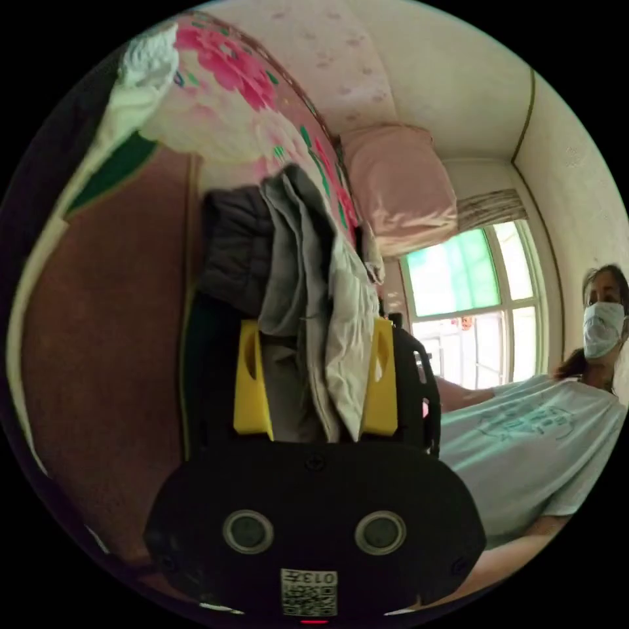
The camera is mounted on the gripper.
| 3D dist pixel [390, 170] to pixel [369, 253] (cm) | 89.5 |
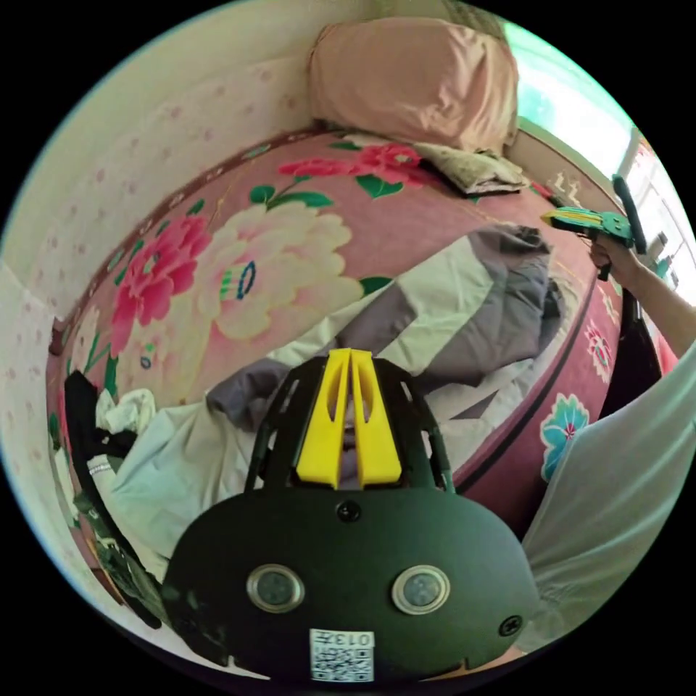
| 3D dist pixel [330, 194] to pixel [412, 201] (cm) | 26.2 |
